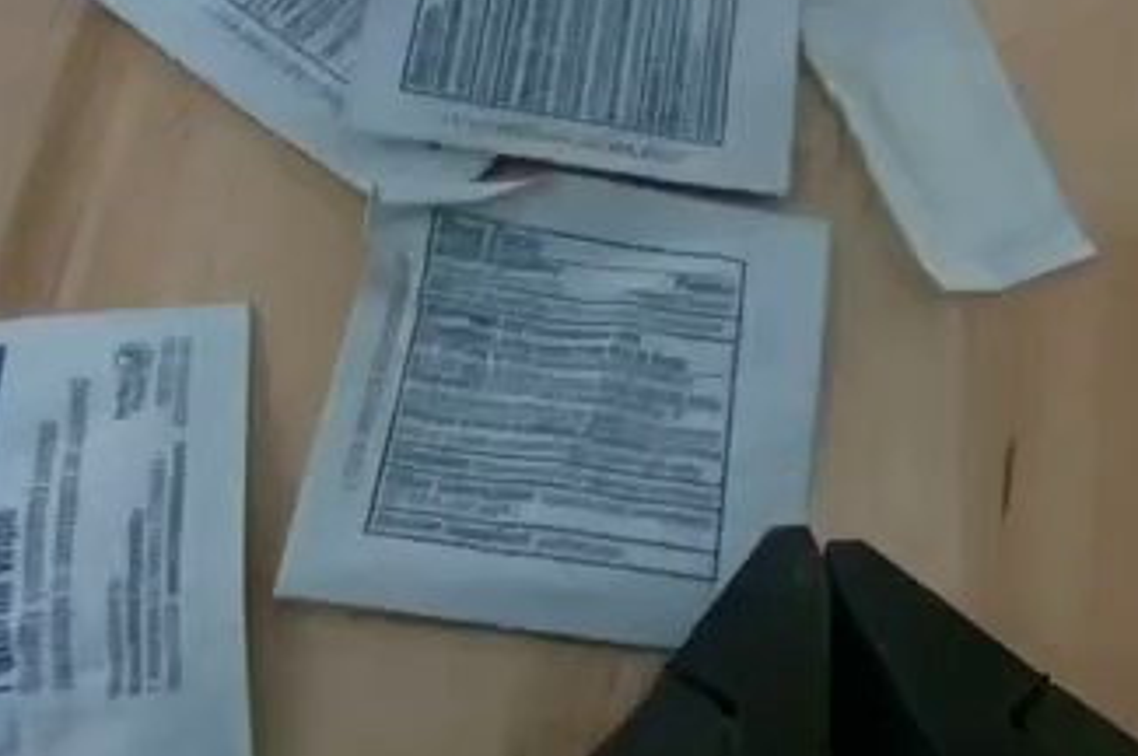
Which direction, right or left, would a robot push the white paper packet seen at (x=561, y=460) to get it to the plain narrow oblong packet seen at (x=905, y=61)? -> Right.
if the fingers only open to 2.8cm, is the white paper packet seen at (x=561, y=460) too wide for them? Reply YES or NO. -> YES.
Against the white paper packet seen at (x=561, y=460), is the plain narrow oblong packet seen at (x=905, y=61) down or up in the picture? -> Up.
